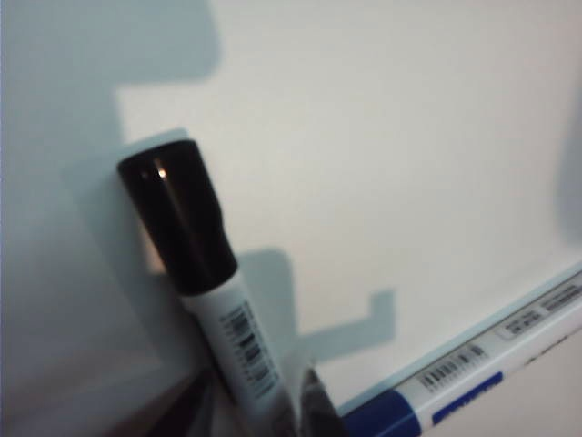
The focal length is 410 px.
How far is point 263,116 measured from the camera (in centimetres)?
10.1

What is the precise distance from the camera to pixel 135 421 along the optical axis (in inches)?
4.12

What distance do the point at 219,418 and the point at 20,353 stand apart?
50 mm

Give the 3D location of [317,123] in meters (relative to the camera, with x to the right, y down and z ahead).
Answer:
(0.005, -0.025, 0.107)

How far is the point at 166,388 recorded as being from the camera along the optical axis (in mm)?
106

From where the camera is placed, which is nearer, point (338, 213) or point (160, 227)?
point (160, 227)

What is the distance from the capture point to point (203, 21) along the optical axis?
0.091 metres

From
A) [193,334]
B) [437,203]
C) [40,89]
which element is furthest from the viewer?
[437,203]

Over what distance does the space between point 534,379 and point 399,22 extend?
14.7 centimetres

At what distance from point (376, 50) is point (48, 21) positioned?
0.247ft

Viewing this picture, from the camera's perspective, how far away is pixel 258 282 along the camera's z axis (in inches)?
4.34

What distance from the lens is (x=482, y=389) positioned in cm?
13.4

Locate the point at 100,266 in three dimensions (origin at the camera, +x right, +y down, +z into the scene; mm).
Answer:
(-45, 11, 94)

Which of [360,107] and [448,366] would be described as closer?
[360,107]

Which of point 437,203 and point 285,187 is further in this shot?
point 437,203

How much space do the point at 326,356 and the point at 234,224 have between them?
51mm

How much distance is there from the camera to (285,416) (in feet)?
0.340

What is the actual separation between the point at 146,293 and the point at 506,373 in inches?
4.60

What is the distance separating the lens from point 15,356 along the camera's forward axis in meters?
0.091

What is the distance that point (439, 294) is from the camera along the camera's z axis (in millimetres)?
137

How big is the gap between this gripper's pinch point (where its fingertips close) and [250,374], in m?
0.003

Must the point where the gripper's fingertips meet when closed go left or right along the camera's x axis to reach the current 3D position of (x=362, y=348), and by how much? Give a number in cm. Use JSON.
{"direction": "right", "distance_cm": 2.9}

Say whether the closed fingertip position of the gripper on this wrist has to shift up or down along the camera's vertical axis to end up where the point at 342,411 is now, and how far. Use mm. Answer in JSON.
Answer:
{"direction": "down", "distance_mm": 23}

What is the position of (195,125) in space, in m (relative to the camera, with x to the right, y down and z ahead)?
(-0.024, -0.022, 0.095)

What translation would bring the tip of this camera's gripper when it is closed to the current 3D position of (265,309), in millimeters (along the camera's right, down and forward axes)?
(0, -13, 18)

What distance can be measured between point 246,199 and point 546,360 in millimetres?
144

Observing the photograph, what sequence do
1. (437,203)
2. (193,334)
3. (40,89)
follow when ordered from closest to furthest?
(40,89)
(193,334)
(437,203)
